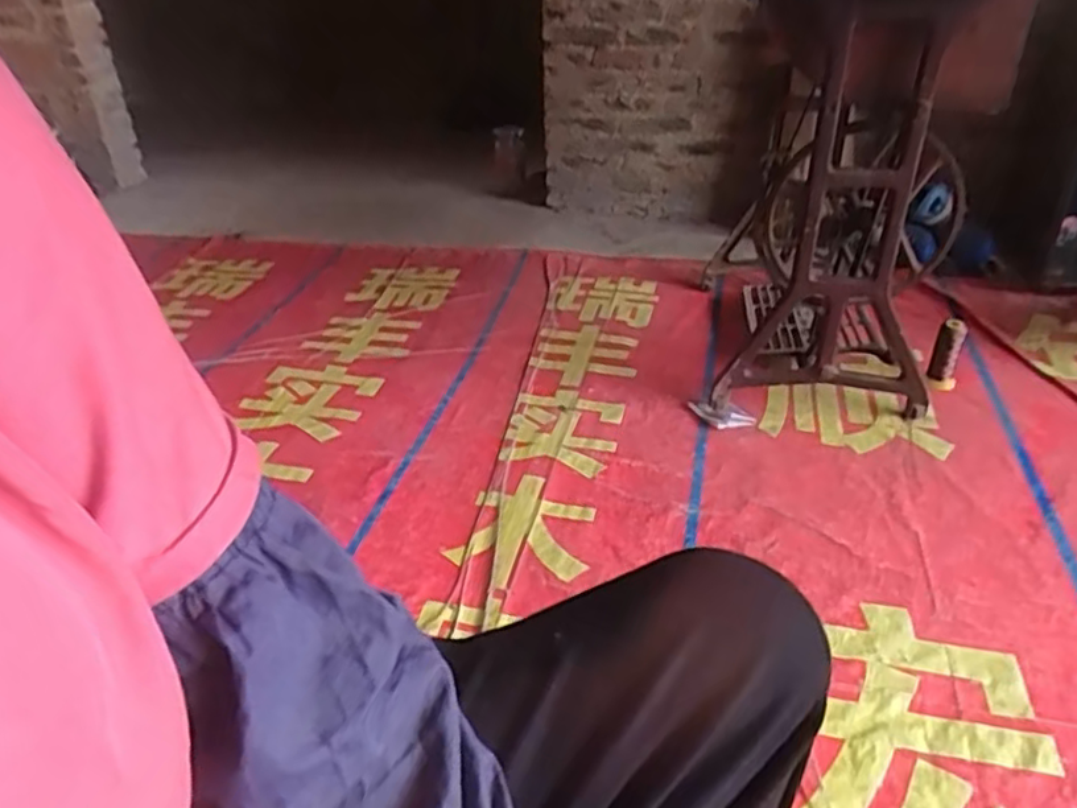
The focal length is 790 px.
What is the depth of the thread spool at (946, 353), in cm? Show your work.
Opposite edges: (954, 317), (938, 390)
Physical size ≈ 14.4 cm
Size in the image = √((954 − 938)² + (390 − 317)²) = 75 px
Distance = focal length × physical size / size in the image = 790 × 14.4 / 75 = 151.7 cm
